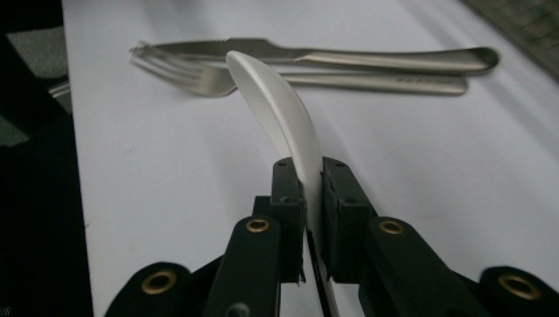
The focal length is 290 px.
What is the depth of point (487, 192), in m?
0.13
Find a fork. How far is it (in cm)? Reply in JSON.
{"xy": [205, 79], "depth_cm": 18.5}
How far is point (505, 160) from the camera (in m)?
0.14
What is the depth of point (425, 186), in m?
0.14
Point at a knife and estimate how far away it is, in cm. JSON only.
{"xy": [471, 61], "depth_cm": 15.9}
